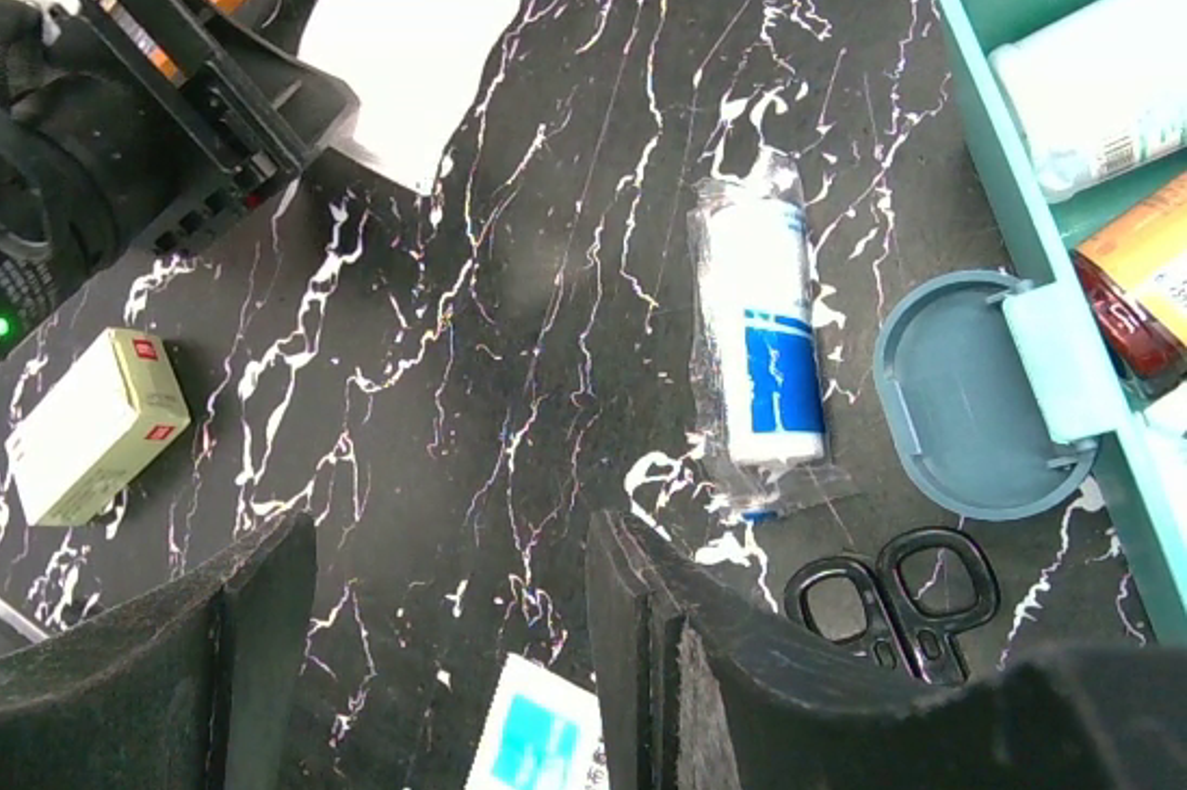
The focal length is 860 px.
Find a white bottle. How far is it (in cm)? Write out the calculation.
Location: (1092, 85)
Endpoints: (1084, 6), (1151, 159)
Size in pixels = sqrt((1151 - 1084)^2 + (159 - 6)^2) = 167 px
Physical size: about 4.2 cm
Distance = focal length * physical size / size in pixels = 860 * 4.2 / 167 = 21.6 cm
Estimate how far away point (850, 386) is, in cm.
27.8
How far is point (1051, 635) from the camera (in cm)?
24.5
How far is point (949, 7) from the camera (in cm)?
15.4
